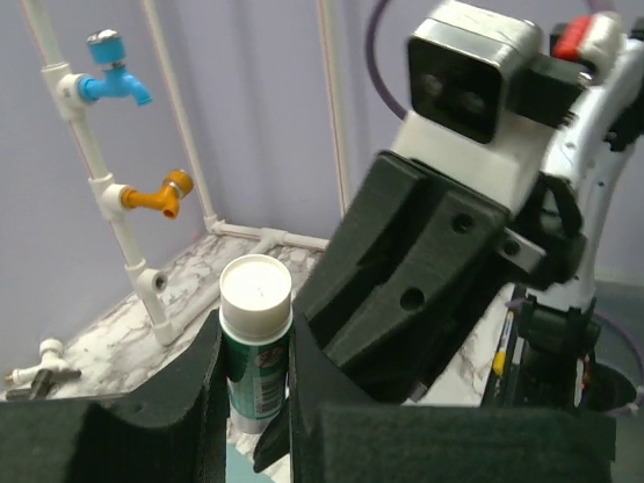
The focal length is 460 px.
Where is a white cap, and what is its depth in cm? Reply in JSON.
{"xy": [257, 281], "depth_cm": 11.2}
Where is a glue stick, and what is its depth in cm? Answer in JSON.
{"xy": [257, 316], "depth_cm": 10.8}
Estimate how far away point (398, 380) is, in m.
0.185
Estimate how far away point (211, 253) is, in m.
1.068
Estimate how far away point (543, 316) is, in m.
0.547
